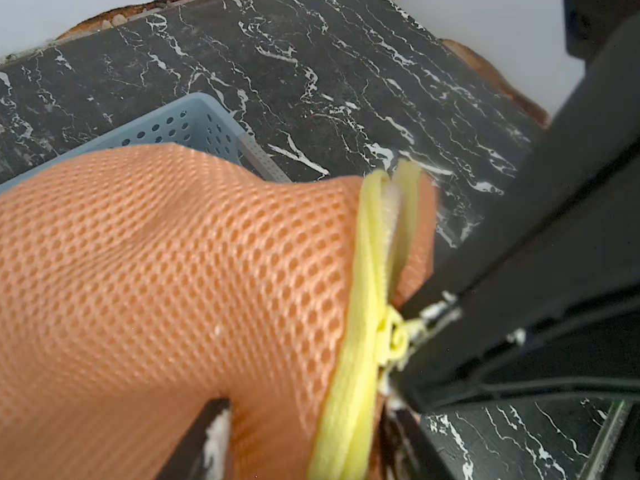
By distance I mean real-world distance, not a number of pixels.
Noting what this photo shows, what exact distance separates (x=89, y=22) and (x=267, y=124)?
11.24 inches

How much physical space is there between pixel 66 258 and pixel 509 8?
674mm

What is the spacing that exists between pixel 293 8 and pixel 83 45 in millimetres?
310

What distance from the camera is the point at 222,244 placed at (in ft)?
0.301

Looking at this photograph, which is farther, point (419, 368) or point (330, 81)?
point (330, 81)

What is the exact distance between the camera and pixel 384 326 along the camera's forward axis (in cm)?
8.2

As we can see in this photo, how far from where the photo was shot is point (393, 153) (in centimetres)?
49.1

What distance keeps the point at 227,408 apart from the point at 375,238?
0.053 meters

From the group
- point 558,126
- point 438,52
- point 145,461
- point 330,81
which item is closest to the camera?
point 558,126

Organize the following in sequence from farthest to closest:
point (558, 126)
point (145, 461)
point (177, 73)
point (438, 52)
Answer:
point (438, 52), point (177, 73), point (145, 461), point (558, 126)

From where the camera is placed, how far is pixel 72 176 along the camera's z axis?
0.355ft

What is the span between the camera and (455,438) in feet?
1.186

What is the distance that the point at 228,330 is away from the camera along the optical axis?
0.298ft

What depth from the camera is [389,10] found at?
2.065ft

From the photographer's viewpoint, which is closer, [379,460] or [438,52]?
[379,460]

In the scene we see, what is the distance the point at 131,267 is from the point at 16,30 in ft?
1.730

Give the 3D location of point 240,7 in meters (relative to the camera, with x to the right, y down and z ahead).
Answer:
(-0.125, -0.338, 0.549)

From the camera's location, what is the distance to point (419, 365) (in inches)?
3.14

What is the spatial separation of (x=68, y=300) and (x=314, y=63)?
0.510 metres

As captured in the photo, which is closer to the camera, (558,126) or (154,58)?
(558,126)

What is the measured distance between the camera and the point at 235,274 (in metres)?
0.090

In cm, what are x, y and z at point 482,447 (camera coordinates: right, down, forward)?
(14.8, 17.6, 36.5)

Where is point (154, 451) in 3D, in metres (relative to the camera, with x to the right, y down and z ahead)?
(-0.042, 0.049, 0.098)
